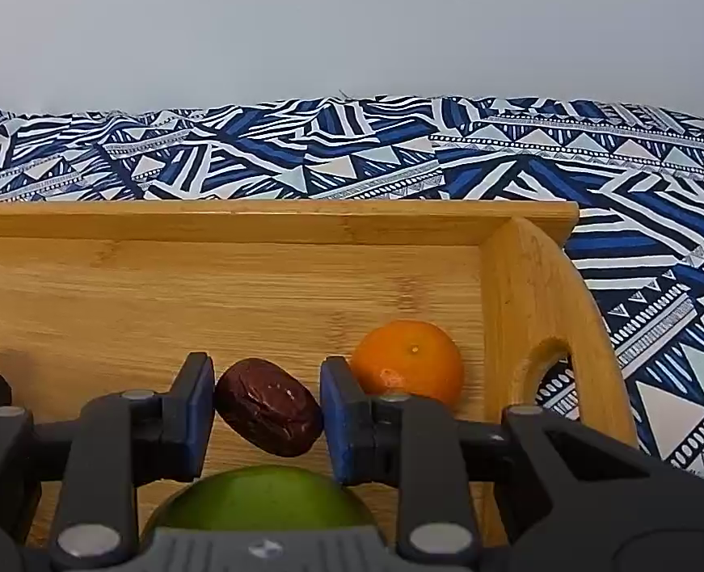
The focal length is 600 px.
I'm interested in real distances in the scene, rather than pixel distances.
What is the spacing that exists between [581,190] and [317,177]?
151mm

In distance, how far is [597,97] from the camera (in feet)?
1.554

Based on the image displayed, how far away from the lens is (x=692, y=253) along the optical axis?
268 mm

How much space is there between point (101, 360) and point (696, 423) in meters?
0.225

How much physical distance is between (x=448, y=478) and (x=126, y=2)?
1.673 feet

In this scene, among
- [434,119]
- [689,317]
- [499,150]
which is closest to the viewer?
[689,317]

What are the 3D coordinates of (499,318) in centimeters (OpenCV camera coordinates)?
(5.4, 1.2, 21.4)

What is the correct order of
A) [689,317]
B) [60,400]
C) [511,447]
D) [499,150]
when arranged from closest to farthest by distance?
1. [511,447]
2. [60,400]
3. [689,317]
4. [499,150]

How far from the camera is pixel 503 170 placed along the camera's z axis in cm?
33.6

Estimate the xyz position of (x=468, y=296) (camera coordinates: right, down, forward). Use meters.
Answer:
(0.046, 0.004, 0.234)

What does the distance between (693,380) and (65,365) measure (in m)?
0.245

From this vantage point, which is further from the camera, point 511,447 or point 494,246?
point 494,246

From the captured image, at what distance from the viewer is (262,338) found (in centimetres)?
22.4

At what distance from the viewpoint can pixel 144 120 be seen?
1.556 ft

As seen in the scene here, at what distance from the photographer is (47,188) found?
36.3 centimetres

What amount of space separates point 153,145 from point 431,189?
215mm

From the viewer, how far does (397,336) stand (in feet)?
0.607

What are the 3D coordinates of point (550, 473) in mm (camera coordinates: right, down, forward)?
(27, 25, 75)

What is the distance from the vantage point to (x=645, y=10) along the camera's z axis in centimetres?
42.1

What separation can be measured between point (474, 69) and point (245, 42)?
7.67 inches

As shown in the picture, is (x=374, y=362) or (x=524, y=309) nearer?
(x=374, y=362)

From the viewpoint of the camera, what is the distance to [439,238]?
255 mm

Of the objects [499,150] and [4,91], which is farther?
[4,91]
